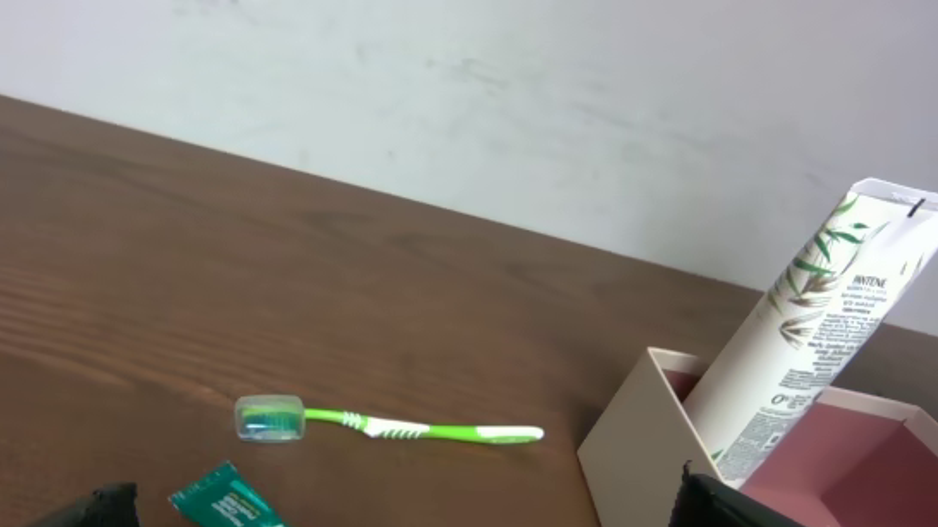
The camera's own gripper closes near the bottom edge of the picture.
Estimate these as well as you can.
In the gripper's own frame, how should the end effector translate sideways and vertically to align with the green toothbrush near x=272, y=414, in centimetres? Left 6.8 centimetres, down 11.4 centimetres
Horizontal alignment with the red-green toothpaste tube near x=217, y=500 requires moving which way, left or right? Left
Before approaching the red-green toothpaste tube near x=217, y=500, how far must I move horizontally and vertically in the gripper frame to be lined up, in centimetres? Left 8.3 centimetres, down 12.0 centimetres
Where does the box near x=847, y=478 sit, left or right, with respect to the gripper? Right
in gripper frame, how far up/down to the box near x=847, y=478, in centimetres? Down 18.5 centimetres
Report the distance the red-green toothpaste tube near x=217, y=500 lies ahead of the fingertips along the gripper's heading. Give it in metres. 0.122 metres
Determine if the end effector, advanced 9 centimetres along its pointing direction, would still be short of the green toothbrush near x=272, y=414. Yes
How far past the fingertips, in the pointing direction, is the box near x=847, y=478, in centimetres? 20.6 centimetres
